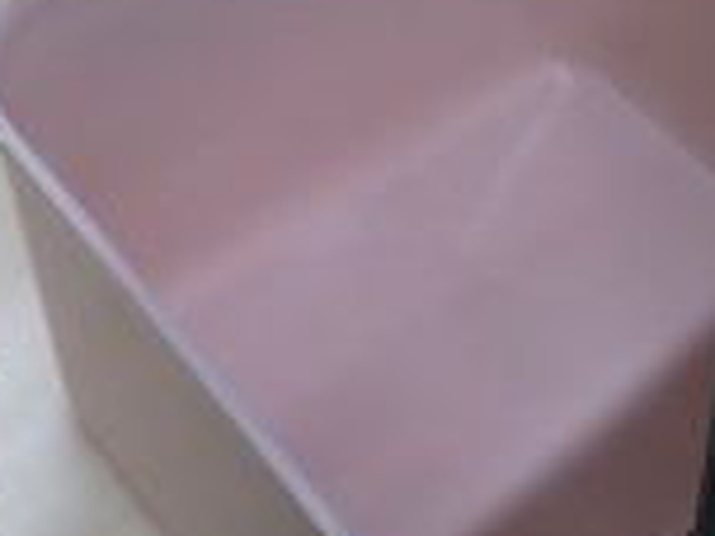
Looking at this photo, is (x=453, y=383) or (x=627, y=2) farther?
(x=627, y=2)

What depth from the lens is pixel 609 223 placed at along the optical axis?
324 mm

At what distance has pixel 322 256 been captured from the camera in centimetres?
30.1

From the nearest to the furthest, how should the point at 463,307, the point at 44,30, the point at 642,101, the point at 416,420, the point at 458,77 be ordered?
the point at 44,30
the point at 416,420
the point at 463,307
the point at 458,77
the point at 642,101

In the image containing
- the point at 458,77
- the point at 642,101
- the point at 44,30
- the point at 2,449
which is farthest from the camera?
the point at 642,101

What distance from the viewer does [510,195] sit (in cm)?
32.4

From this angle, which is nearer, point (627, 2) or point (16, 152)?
point (16, 152)

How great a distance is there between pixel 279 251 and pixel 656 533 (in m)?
0.129

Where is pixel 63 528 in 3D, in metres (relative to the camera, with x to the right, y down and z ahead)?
(-0.075, 0.066, 0.249)

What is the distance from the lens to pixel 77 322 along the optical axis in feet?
0.636

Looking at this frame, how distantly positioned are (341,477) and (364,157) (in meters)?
0.102

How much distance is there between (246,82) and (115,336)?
9.6 cm

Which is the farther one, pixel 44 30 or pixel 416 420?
pixel 416 420

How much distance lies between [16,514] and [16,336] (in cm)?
5.1

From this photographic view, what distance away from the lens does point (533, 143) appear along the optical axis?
1.106 feet

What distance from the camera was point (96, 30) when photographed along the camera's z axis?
0.637 ft

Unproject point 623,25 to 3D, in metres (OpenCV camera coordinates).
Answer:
(0.082, -0.075, 0.337)

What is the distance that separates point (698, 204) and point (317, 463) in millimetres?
152

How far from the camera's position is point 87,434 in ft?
0.859

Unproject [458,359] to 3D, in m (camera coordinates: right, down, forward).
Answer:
(0.028, 0.026, 0.291)

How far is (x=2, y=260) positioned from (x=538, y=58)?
7.33 inches

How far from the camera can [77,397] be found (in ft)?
0.824

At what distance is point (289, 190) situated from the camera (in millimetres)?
301
